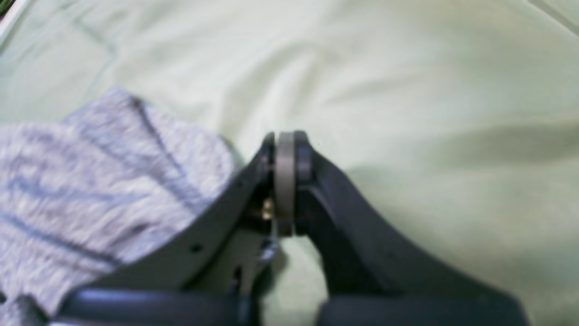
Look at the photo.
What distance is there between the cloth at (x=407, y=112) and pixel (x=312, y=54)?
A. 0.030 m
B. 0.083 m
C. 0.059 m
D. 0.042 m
B
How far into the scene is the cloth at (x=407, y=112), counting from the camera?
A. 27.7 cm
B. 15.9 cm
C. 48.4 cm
B
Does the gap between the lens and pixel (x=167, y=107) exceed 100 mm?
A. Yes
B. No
A
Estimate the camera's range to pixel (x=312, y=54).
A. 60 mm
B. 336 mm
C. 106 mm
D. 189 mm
D
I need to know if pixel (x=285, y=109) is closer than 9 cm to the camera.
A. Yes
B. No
B
